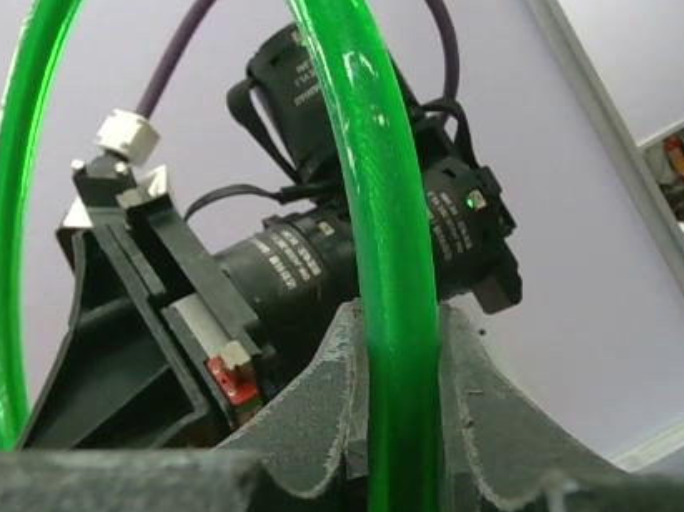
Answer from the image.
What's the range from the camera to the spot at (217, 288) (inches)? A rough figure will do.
9
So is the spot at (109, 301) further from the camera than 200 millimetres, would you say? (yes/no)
Yes
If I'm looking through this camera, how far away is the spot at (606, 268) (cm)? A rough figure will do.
84
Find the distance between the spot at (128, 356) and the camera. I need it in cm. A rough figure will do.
24
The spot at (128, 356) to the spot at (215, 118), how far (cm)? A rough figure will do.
67
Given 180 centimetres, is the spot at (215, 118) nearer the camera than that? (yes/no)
Yes
